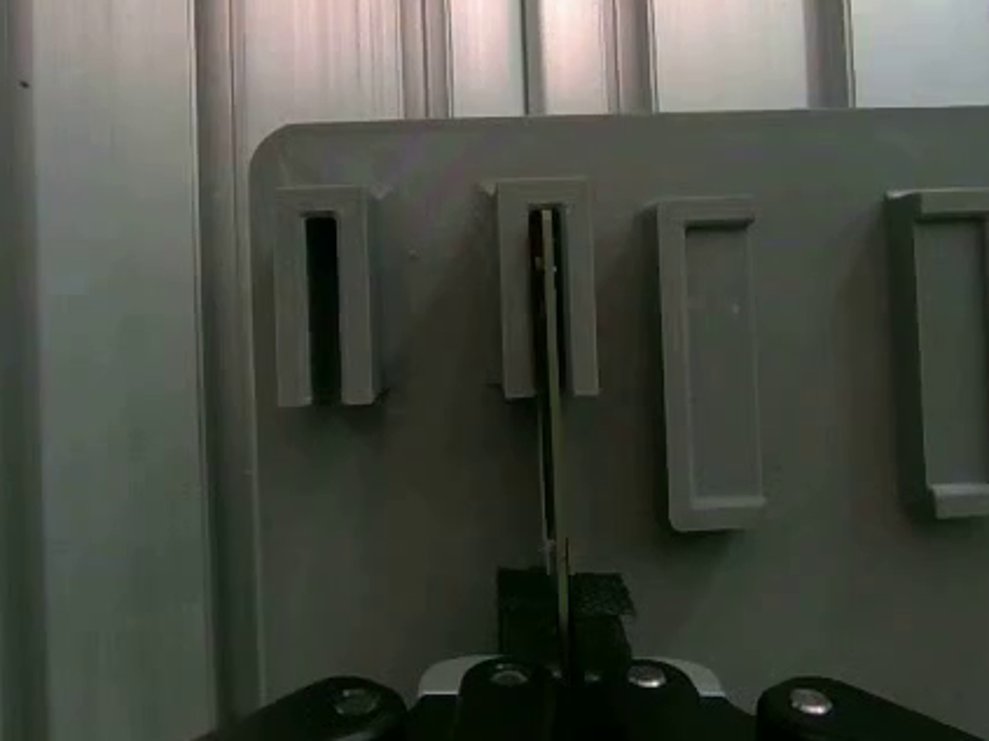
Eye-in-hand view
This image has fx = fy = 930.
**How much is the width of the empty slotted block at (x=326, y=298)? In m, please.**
0.016 m

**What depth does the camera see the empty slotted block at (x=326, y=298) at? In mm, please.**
152 mm

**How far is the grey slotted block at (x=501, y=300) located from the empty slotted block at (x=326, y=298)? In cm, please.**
2.9 cm

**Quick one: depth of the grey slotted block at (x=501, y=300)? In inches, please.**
6.1 in

